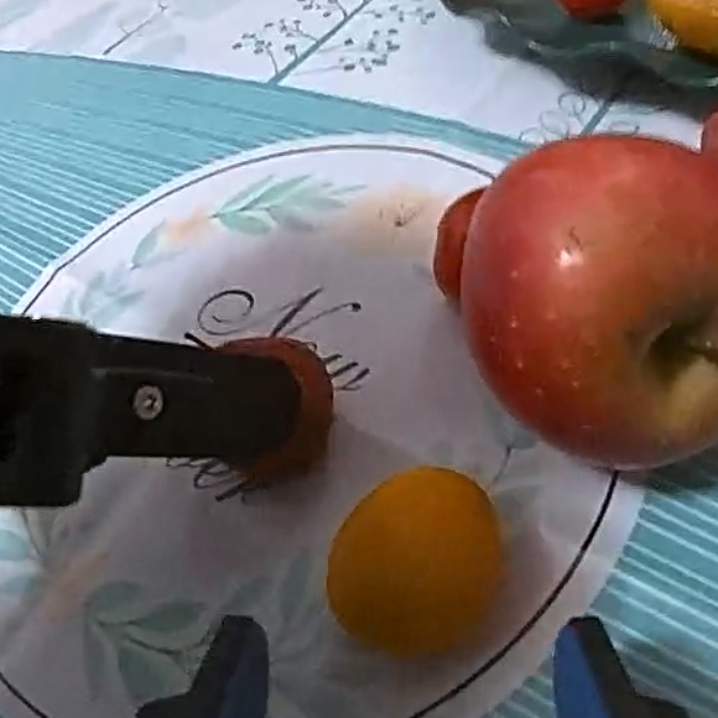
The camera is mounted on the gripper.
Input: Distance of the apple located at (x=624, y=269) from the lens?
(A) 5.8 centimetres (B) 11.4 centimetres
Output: B
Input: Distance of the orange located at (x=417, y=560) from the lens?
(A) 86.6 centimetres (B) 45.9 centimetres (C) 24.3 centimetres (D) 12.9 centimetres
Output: D
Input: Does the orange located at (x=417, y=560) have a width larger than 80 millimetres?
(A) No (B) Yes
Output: A
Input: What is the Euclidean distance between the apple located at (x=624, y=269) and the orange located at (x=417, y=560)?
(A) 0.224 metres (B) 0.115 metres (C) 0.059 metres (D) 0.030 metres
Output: C
